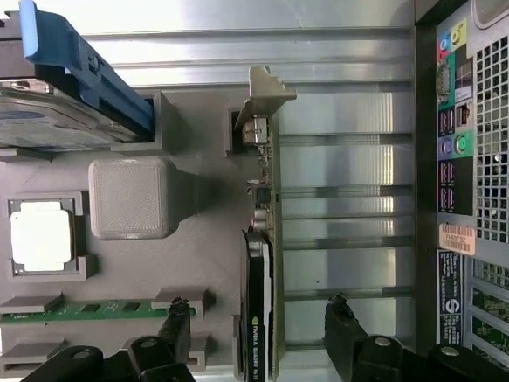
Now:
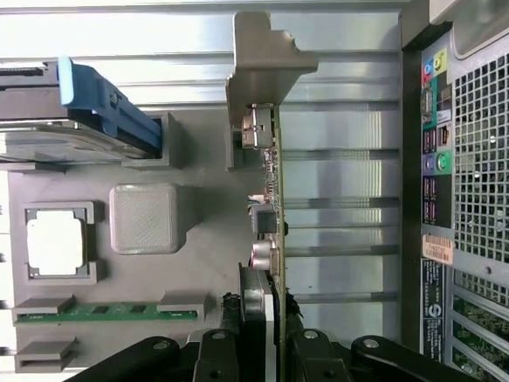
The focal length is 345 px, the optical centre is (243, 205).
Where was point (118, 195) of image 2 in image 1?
[98, 169]
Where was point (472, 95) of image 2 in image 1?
[498, 67]
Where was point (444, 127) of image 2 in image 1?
[464, 105]
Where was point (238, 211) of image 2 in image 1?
[238, 199]
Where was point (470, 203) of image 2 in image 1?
[495, 186]
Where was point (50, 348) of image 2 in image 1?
[37, 350]
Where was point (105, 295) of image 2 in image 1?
[95, 293]
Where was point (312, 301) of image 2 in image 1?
[320, 296]
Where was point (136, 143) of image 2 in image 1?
[124, 122]
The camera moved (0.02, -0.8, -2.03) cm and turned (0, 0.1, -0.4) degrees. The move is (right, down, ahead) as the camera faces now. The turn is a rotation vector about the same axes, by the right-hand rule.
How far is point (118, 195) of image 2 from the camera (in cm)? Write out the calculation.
Same point in image 1: (98, 169)
Lens distortion: small
Corrected for the turn = (98, 169) rotated by (0, -0.1, 0.4) degrees = (98, 168)
Disparity in y = 168 - 195 = -27 px
Pixels from centre = 168 - 205 = -37 px
Depth = (focal length * move down - pixels from centre * move ahead) / disparity = (345 * (-0.8) - (-37) * (-2.03)) / (-27) = (-276 - 75.11) / (-27) = -351.11 / (-27) = 13.0 cm
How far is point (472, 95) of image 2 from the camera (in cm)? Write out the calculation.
Same point in image 1: (498, 67)
Lens distortion: small
Corrected for the turn = (498, 67) rotated by (0, -0.1, 0.4) degrees = (498, 69)
Disparity in x = 498 - 472 = 26 px
Pixels from centre = 498 - 243 = 255 px
Depth = (focal length * move right - pixels from centre * move ahead) / disparity = (345 * 0.02 - 255 * (-2.03)) / 26 = (6.9 - (-517.65)) / 26 = 524.55 / 26 = 20.2 cm
